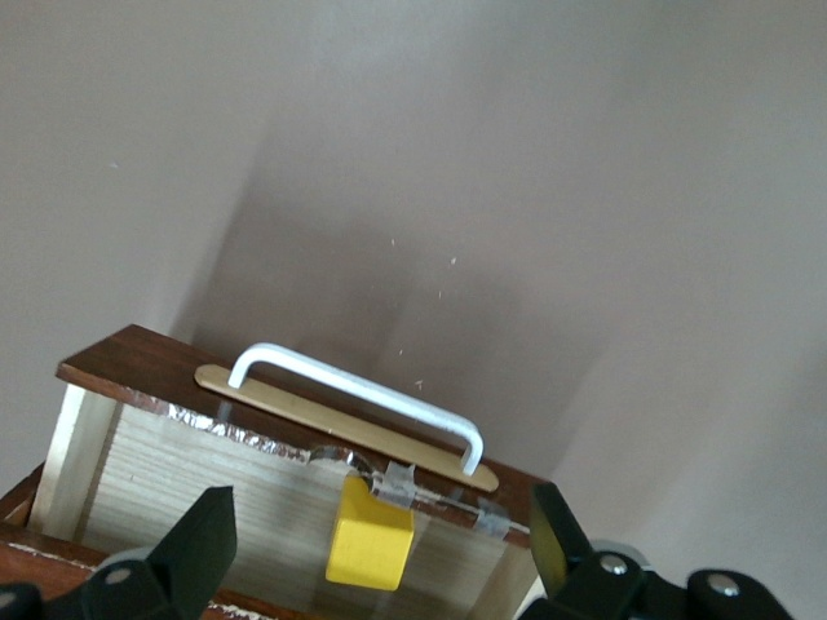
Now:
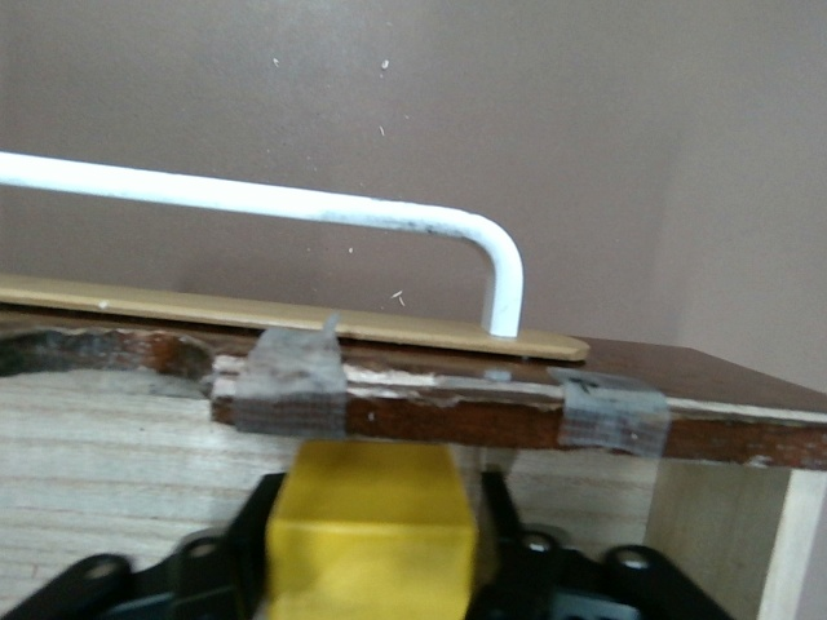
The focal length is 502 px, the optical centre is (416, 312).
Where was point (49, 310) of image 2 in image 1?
[312, 429]
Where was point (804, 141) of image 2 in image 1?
[672, 364]
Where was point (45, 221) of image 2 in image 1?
[234, 288]
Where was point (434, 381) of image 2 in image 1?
[440, 498]
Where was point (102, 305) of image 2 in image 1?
[330, 431]
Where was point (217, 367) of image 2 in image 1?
[374, 474]
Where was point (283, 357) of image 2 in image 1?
[396, 478]
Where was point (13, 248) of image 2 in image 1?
[211, 297]
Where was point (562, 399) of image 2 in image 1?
[477, 515]
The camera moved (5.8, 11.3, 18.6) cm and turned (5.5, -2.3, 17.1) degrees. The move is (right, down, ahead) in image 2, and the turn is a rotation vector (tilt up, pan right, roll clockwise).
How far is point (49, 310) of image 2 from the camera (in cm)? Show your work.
In image 1: (312, 429)
Lens distortion: small
With the camera's turn undone = (312, 429) rotated by (-5.5, 2.3, -17.1) degrees = (377, 503)
Shift in x = 377 − 49 = 328 px
Pixels from centre = 377 − 416 = -39 px
Depth = (focal length × move right − pixels from centre × move ahead) ÷ shift = (502 × 5.8 − (-39) × 18.6) ÷ 328 = (2911.6 − (-725.4)) ÷ 328 = 3637 ÷ 328 = 11.1 cm
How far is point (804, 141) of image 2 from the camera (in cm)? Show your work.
In image 1: (672, 364)
Lens distortion: small
With the camera's turn undone = (672, 364) rotated by (-5.5, 2.3, -17.1) degrees = (711, 331)
Shift in y = 331 − 141 = 190 px
Pixels from centre = 331 − 312 = 19 px
Depth = (focal length × move down − pixels from centre × move ahead) ÷ shift = (502 × 11.3 − 19 × 18.6) ÷ 190 = (5672.6 − 353.4) ÷ 190 = 5319.2 ÷ 190 = 28.0 cm
